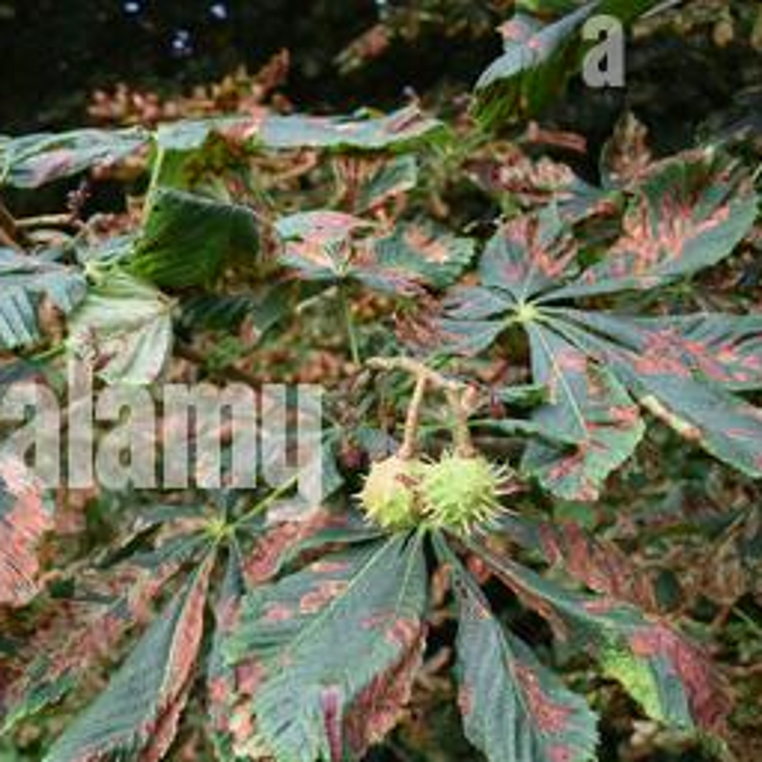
**Give me the range from the camera to the green spiky conker husk seen at x=462, y=492.**
Roughly 36.7 in from the viewpoint.

**Give me the range from the camera to the spot at x=492, y=90.**
Roughly 46.0 in from the viewpoint.

**Give me the range from the camera to the spot at x=742, y=561.**
Roughly 56.5 in from the viewpoint.

